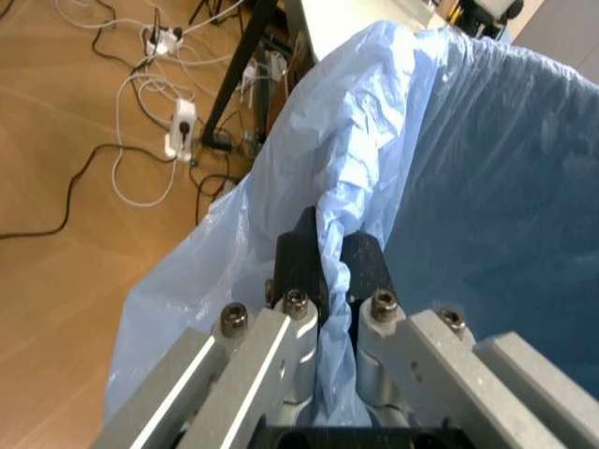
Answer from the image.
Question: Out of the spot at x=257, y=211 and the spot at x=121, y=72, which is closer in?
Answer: the spot at x=257, y=211

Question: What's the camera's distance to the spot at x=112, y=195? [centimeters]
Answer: 94.3 cm

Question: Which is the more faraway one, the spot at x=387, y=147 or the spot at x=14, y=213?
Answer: the spot at x=14, y=213

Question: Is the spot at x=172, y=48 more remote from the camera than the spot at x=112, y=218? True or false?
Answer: true

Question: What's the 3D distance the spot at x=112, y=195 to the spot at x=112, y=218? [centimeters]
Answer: 7.0 cm

